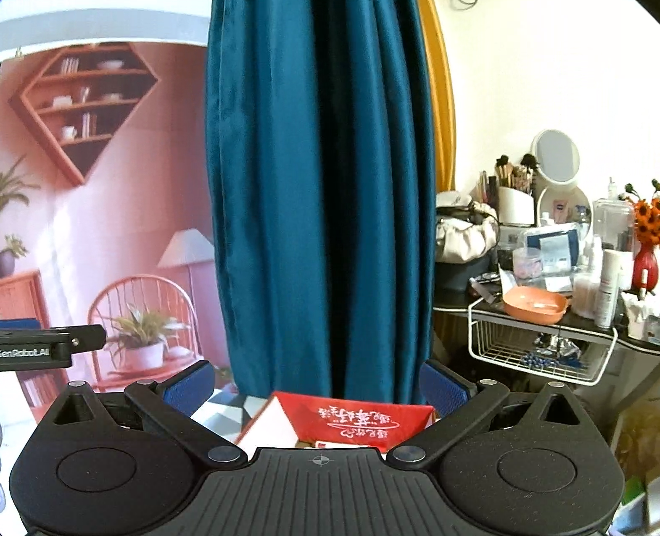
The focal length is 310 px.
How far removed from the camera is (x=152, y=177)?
90.0cm

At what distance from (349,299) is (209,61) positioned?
1.866ft

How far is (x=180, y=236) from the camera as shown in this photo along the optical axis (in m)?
0.996

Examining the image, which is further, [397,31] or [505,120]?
[505,120]

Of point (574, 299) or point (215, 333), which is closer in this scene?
point (574, 299)

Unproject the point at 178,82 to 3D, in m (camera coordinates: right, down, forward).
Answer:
(-0.538, -0.685, 0.898)

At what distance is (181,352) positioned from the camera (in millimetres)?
1025

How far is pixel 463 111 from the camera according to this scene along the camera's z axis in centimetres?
94.1

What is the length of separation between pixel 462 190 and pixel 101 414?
111.5cm

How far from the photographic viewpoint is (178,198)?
38.33 inches

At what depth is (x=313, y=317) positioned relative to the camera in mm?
637

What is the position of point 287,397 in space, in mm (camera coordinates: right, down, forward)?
(-79, 244, 556)

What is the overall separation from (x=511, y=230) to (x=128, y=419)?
0.995 m

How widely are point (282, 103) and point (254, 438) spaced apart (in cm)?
57.6

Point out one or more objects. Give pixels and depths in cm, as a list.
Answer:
- orange bowl (536, 306): 54.5 cm
- red box (353, 419): 52.7 cm
- cluttered shelf (563, 326): 49.8 cm

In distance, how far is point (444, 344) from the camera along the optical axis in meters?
1.032

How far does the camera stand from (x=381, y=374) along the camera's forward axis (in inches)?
25.97

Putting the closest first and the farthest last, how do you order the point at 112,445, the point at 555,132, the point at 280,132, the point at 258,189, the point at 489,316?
the point at 112,445 < the point at 280,132 < the point at 258,189 < the point at 489,316 < the point at 555,132
